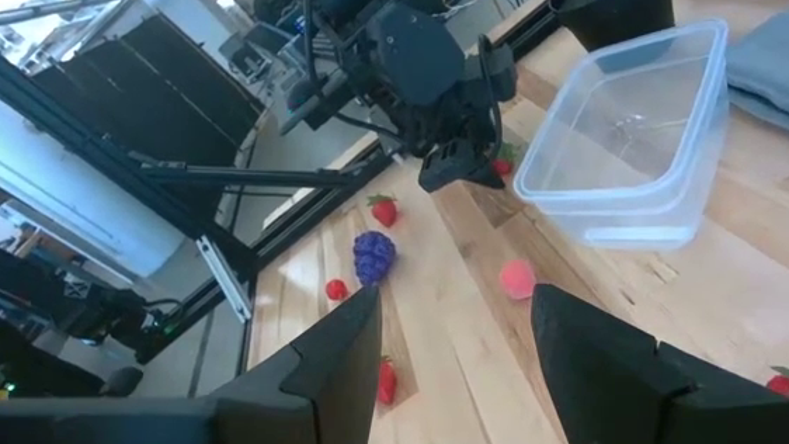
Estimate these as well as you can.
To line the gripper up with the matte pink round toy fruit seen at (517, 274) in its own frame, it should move 7.2 centimetres right and 11.6 centimetres down.
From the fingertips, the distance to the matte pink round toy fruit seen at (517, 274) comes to 28.0 centimetres.
